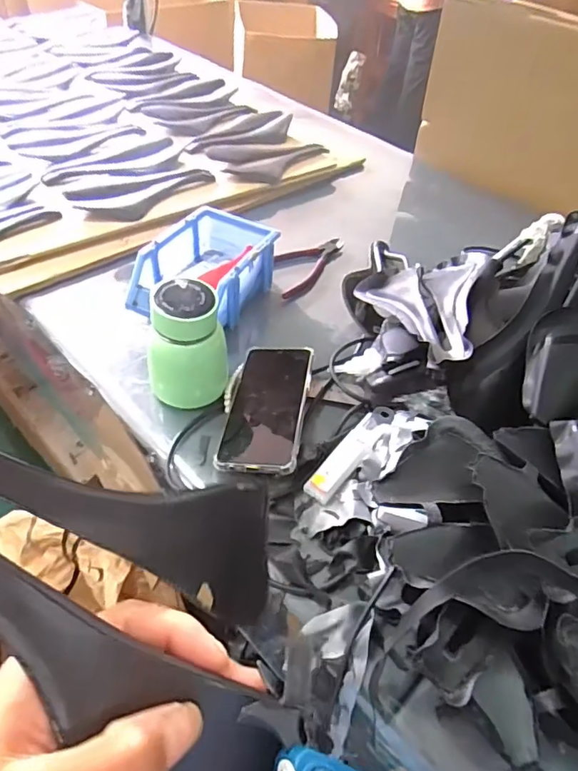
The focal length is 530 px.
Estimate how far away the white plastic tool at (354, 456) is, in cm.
51.1
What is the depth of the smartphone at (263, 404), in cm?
53.3
